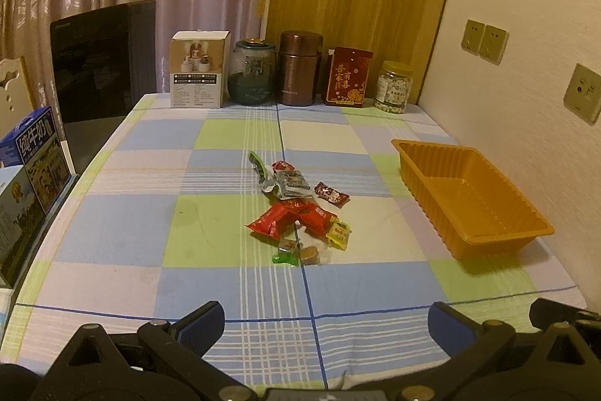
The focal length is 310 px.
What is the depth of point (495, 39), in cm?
56.2
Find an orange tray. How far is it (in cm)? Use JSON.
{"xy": [475, 209], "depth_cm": 53.7}
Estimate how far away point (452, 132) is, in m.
0.793
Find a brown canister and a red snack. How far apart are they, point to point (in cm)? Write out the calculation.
Brown canister: at (298, 60), depth ≈ 70.0 cm
Red snack: at (273, 222), depth ≈ 39.6 cm
Offset across the image ≈ 41.1 cm
Depth offset = 70.0 - 39.6 = 30.4 cm
Straight-line distance = √(offset across the image² + depth offset²) = √(41.1² + 30.4²) = 51.1 cm
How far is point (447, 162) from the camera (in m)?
0.590
